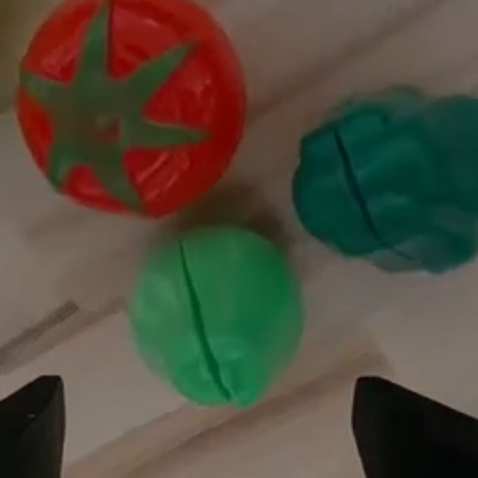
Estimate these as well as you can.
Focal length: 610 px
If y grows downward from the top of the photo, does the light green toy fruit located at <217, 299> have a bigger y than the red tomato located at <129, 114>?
yes
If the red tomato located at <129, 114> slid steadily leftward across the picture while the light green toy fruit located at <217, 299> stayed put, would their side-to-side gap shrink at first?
no
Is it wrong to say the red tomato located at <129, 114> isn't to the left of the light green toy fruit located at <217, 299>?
yes
